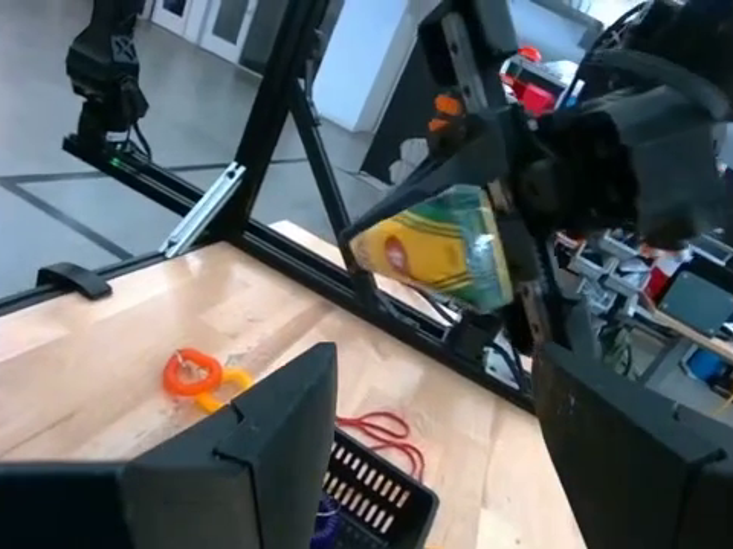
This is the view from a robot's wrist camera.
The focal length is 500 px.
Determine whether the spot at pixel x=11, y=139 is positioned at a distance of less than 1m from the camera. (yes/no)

No

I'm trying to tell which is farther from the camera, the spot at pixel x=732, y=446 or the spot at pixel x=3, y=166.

The spot at pixel x=3, y=166

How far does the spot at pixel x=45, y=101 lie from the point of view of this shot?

3.18m

